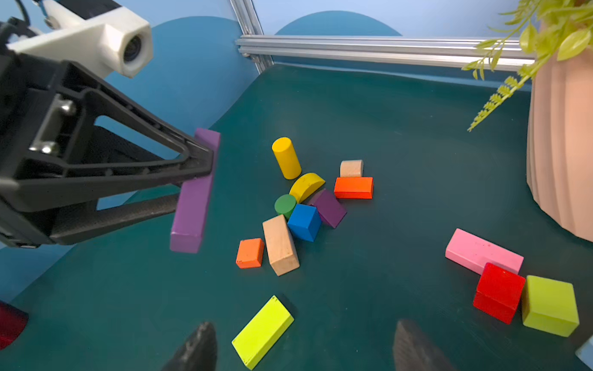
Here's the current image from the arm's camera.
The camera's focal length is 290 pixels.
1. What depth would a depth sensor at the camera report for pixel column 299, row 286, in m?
0.339 m
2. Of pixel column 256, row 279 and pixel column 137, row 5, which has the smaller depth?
Pixel column 256, row 279
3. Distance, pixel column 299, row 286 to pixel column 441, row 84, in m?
0.418 m
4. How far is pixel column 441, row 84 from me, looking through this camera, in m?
0.512 m
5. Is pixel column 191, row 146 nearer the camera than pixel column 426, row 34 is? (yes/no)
Yes
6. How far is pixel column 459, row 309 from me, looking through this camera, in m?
0.277 m
